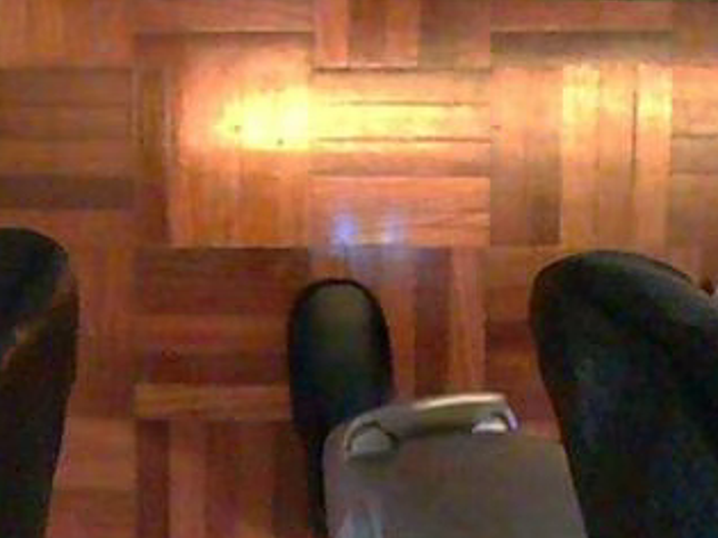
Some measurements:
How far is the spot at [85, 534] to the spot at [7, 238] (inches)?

Around 23.6 in, point to point.

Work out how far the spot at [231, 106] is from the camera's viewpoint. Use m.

Approximately 0.624 m.

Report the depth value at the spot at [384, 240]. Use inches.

25.3 in, roughly.

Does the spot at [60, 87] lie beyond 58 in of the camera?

No.

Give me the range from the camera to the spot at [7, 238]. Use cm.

Looks like 9.3 cm.

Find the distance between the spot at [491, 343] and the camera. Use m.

Estimated at 0.657 m.

